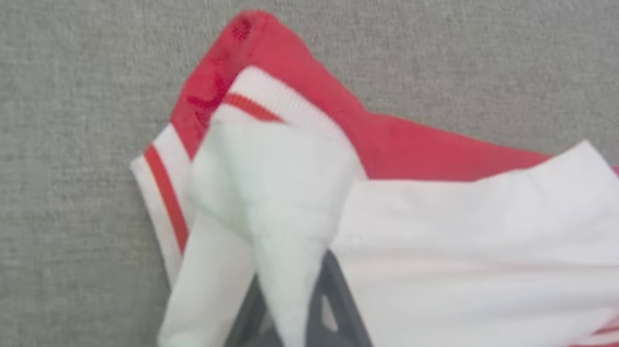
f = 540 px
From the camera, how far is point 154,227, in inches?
about 5.8 inches
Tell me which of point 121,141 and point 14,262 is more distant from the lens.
point 121,141
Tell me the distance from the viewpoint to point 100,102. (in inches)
about 6.3 inches
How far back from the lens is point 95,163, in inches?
about 6.0 inches
